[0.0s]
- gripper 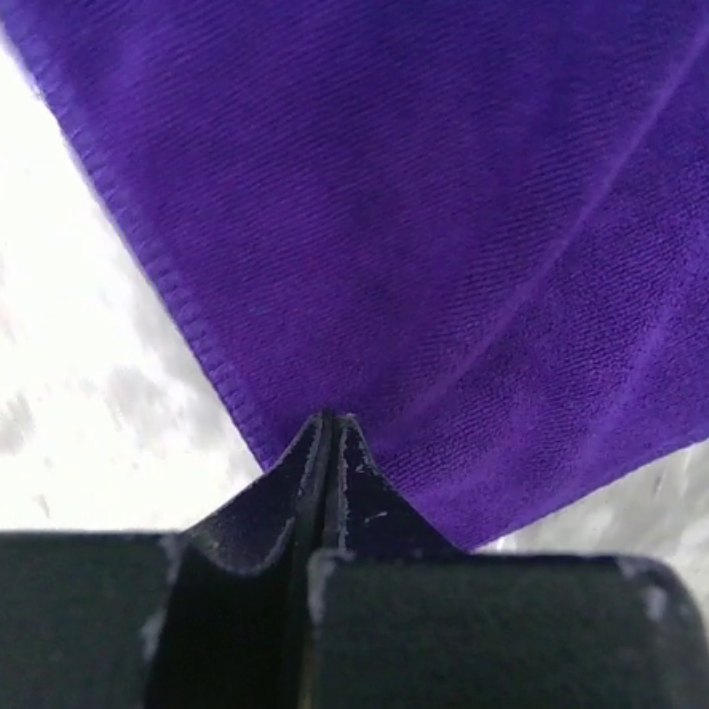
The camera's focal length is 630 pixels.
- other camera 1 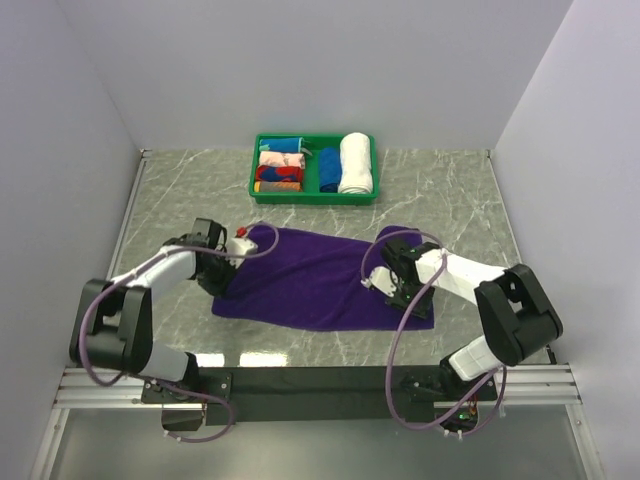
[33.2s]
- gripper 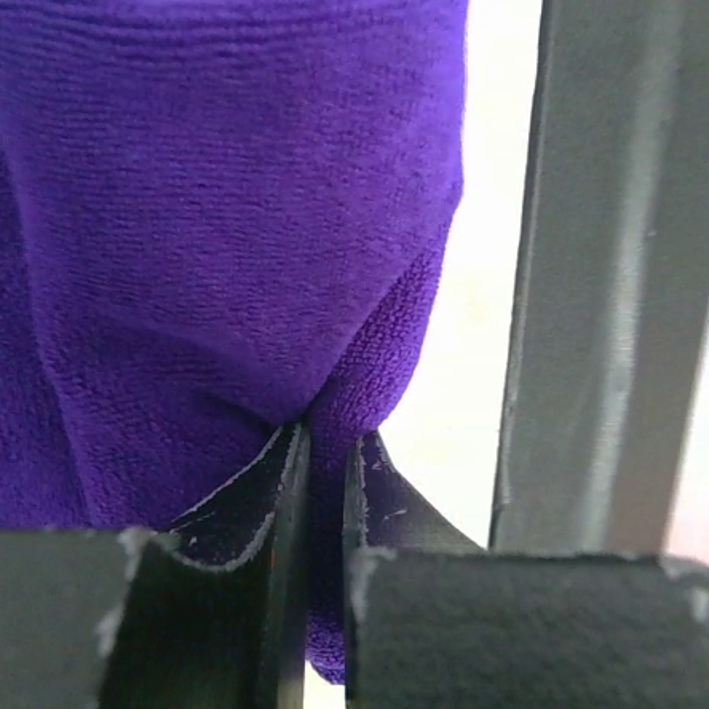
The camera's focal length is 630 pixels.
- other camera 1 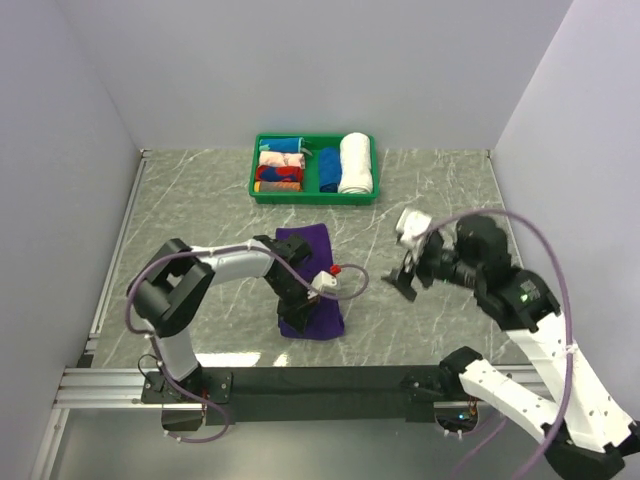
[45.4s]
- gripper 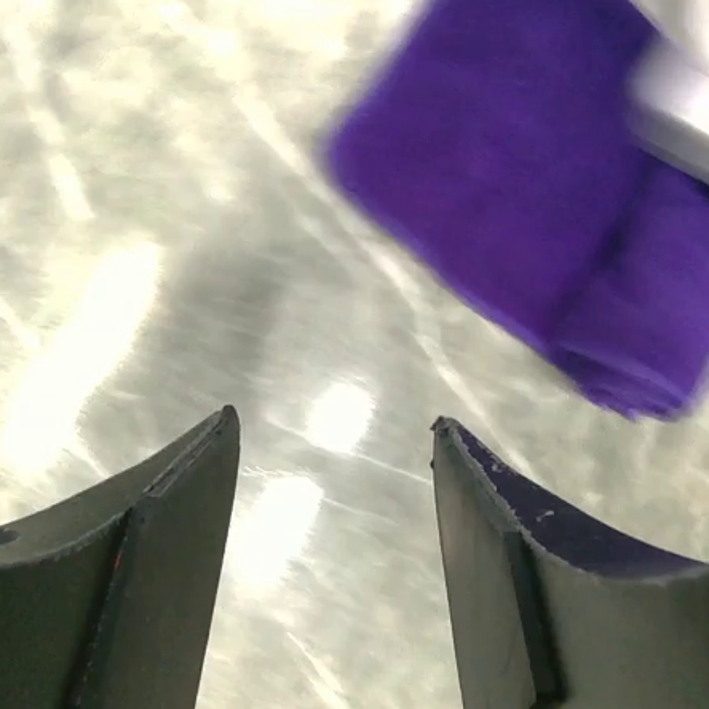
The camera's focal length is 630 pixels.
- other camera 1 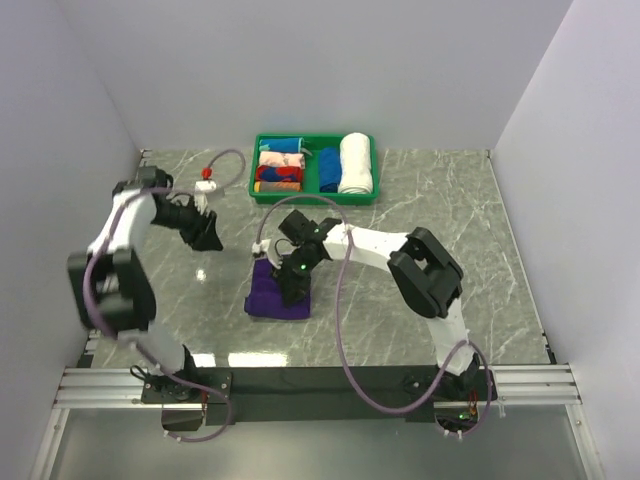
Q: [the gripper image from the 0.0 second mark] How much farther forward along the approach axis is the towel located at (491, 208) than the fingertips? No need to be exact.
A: 2 centimetres.
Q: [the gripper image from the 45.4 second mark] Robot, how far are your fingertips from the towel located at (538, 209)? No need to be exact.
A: 18 centimetres.
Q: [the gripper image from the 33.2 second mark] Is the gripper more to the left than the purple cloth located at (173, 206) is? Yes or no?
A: No.
